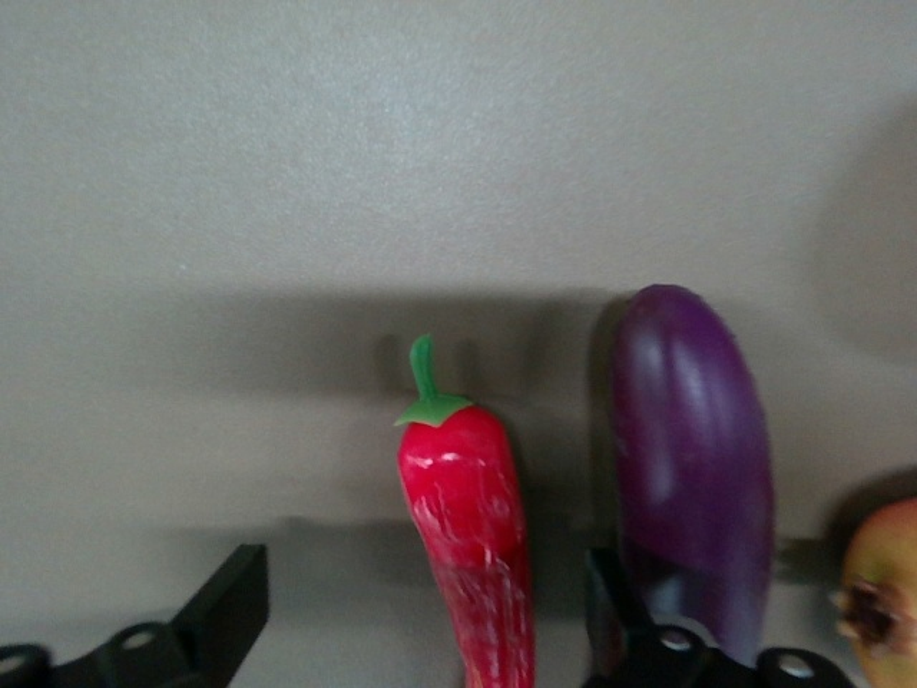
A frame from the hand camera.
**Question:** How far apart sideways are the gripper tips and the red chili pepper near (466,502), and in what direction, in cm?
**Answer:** right by 1.1 cm

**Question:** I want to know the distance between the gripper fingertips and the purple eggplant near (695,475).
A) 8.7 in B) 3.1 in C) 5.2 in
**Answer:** B

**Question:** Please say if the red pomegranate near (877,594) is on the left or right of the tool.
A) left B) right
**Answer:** B

